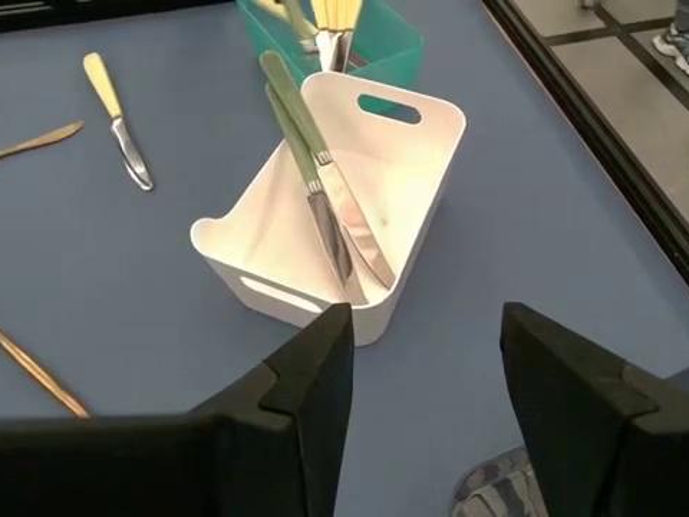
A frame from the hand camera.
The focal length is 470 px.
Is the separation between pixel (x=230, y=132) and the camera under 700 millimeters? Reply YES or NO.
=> YES
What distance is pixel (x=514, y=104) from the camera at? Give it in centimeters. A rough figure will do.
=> 48 centimeters
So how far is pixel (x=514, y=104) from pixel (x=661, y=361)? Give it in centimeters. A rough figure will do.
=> 29 centimeters
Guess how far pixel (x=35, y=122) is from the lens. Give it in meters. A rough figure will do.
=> 0.50 meters
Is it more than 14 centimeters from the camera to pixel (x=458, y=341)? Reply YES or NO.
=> YES
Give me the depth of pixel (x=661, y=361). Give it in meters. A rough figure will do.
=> 0.32 meters
